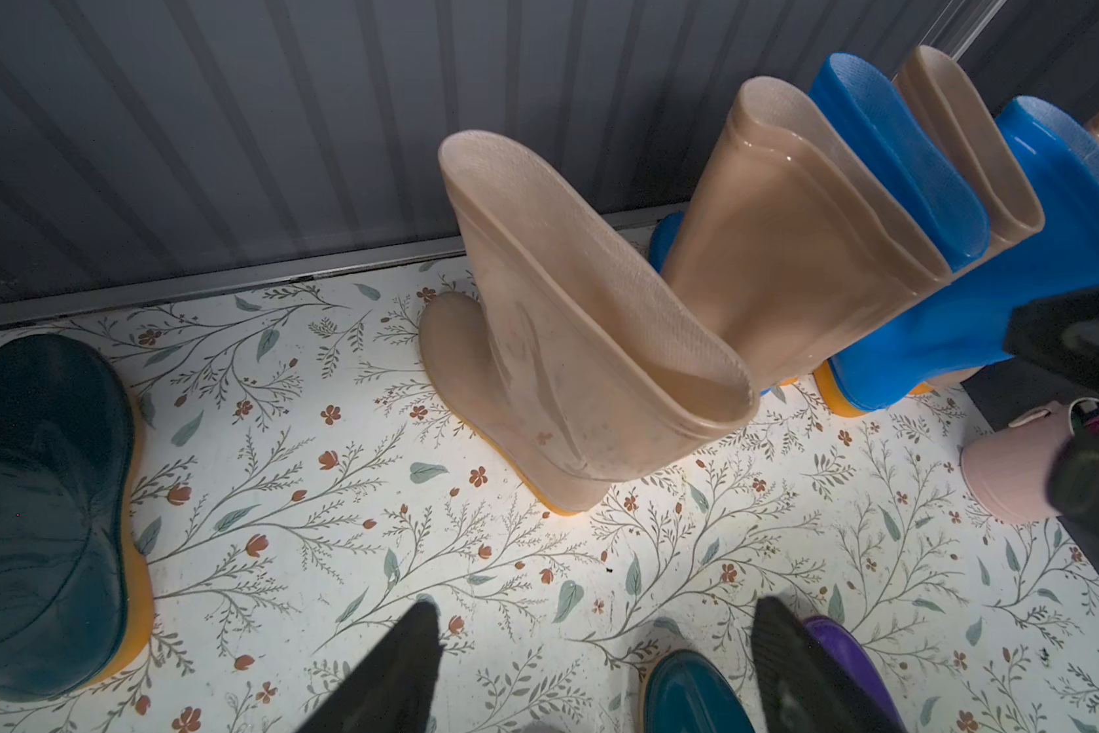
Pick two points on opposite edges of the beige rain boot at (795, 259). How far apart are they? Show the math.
Physical span ≈ 13.7 cm
Edge pixels: (710, 158), (861, 336)
Span in pixels = sqrt((861 - 710)^2 + (336 - 158)^2) = 233 px
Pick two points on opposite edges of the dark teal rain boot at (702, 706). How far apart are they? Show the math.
Physical span ≈ 7.4 cm
Edge pixels: (641, 706), (741, 706)
Span in pixels = 741 - 641 = 100 px
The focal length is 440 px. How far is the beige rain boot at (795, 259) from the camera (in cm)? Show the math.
Depth = focal length * physical span / span in pixels = 440 * 13.7 / 233 = 25.9 cm
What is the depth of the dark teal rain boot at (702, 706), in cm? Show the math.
Depth = focal length * physical span / span in pixels = 440 * 7.4 / 100 = 32.6 cm
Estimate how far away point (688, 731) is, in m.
0.305
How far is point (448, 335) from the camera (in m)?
0.398
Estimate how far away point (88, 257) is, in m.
0.394
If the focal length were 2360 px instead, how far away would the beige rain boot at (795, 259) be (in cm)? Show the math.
Depth = focal length * physical span / span in pixels = 2360 * 13.7 / 233 = 138.8 cm
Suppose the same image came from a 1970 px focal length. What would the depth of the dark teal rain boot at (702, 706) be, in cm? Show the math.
Depth = focal length * physical span / span in pixels = 1970 * 7.4 / 100 = 145.8 cm
